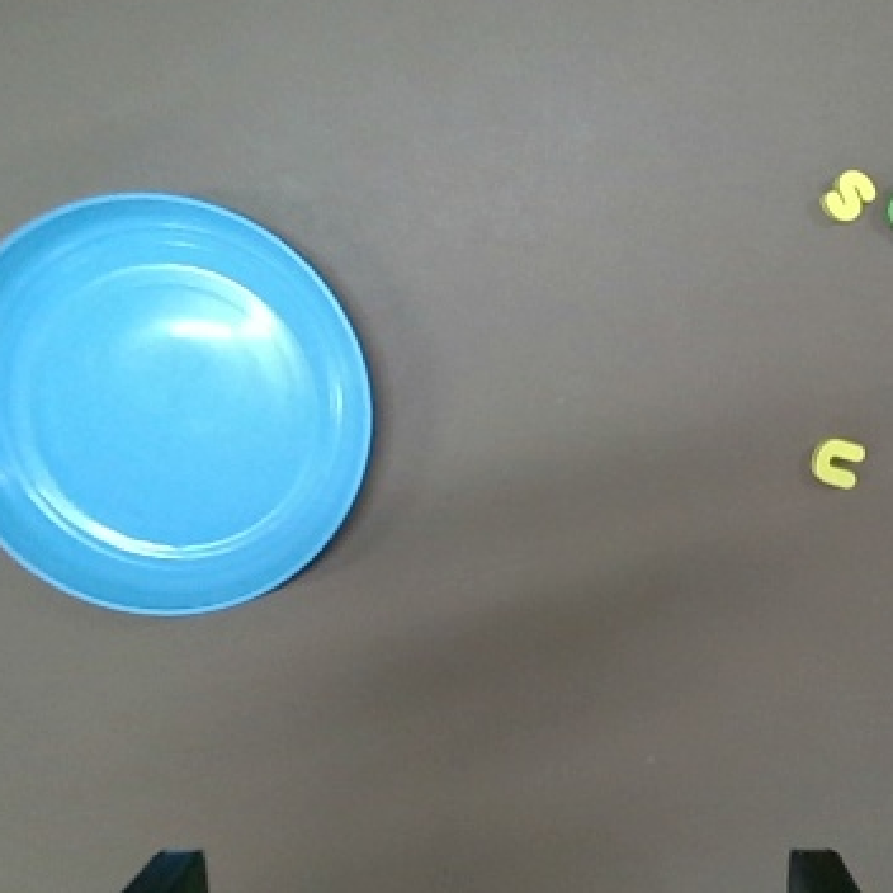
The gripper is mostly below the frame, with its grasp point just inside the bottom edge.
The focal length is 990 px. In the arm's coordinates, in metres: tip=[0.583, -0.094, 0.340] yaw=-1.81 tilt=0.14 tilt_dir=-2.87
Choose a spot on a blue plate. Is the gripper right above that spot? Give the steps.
Blue plate: pixel (153, 376)
Where the gripper would land: (495, 481)
Error right in the image ≈ -0.162 m
Error up in the image ≈ 0.058 m
Image right, in the arm's axes = (cos(yaw), sin(yaw)) = (cos(-1.81), sin(-1.81)) = (-0.237, -0.972)
Image up, in the arm's axes = (-sin(yaw), cos(yaw)) = (0.972, -0.237)
Move = error right * image right + error up * image up = -0.162 * (-0.237, -0.972) + 0.058 * (0.972, -0.237) = (0.095, 0.144) m
Target = tip + move = (0.583, -0.094) + (0.095, 0.144) = (0.678, 0.050) m
Distance to move = sqrt(0.095^2 + 0.144^2) = 0.173 m
Lined up (within 0.02 m)? 0.173 >= 0.02, so no
